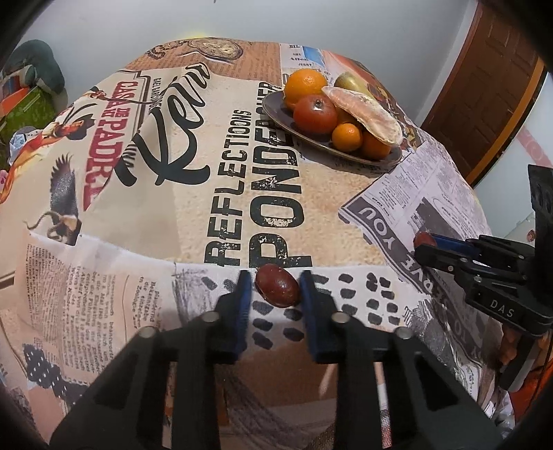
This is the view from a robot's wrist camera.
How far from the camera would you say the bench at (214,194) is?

about 15.8 centimeters

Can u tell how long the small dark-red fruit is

about 3.1 centimeters

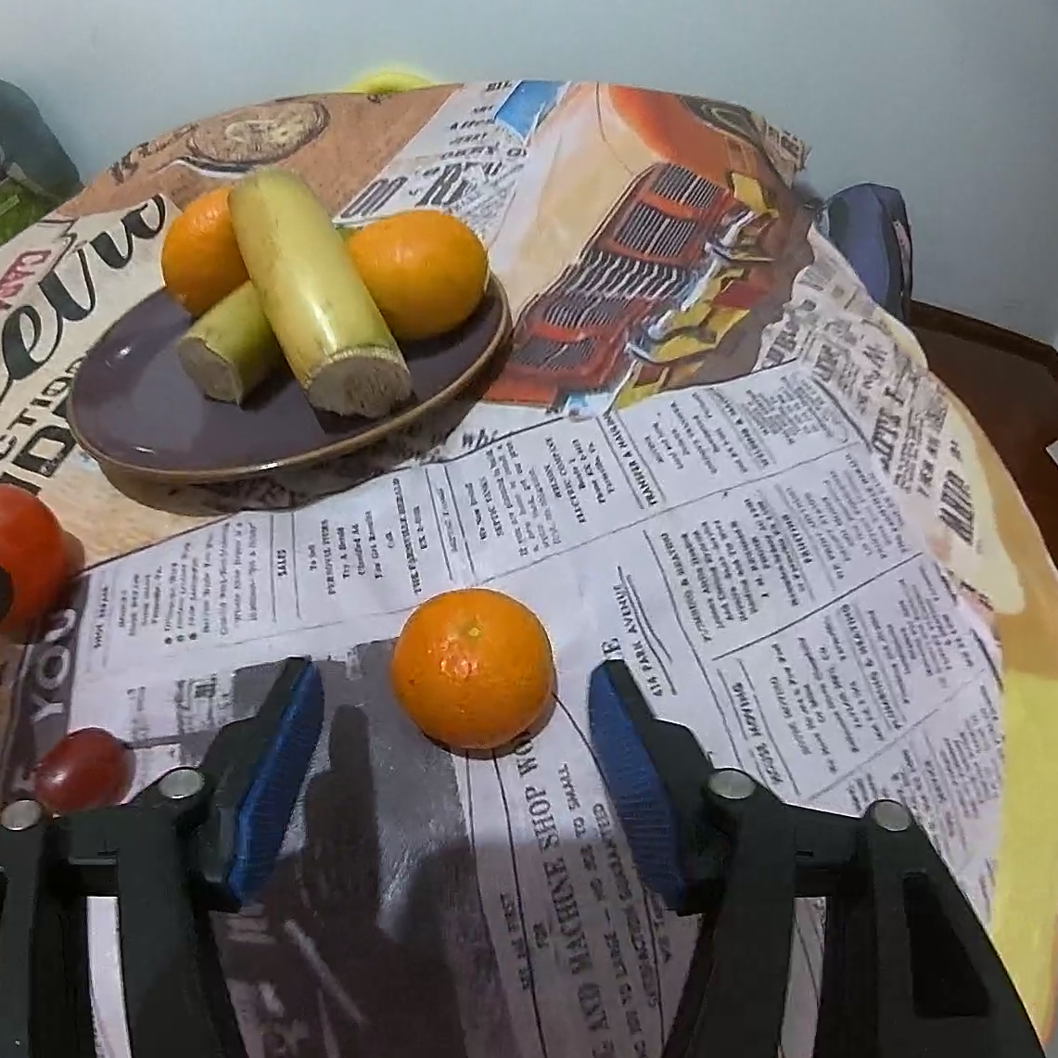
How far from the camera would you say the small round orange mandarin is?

about 11.8 centimeters

